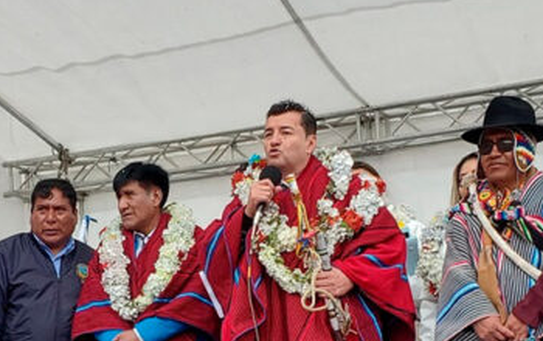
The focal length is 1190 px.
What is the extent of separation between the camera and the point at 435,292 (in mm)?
4896

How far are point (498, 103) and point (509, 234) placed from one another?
46 centimetres

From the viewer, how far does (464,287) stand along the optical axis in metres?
4.11

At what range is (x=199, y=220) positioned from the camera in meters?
7.79

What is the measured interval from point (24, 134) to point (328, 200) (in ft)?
12.3

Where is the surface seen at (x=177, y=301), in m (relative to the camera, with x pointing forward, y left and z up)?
(4.66, 0.37, -0.52)

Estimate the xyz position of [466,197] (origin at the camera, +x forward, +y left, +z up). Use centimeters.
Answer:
(449, -73, -10)

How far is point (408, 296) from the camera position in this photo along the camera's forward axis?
4.26m

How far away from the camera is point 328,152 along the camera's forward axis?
4497mm

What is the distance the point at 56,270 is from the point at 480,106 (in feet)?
9.99

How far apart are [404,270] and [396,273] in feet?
0.19

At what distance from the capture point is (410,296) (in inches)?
168

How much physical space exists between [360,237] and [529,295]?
2.20ft

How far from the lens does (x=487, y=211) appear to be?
424 centimetres

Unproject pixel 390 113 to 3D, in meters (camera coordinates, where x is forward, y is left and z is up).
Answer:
(7.18, -0.71, 0.34)

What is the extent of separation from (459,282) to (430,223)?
1.05 m

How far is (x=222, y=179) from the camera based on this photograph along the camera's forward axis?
7.54 metres

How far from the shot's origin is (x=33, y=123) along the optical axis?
7544mm
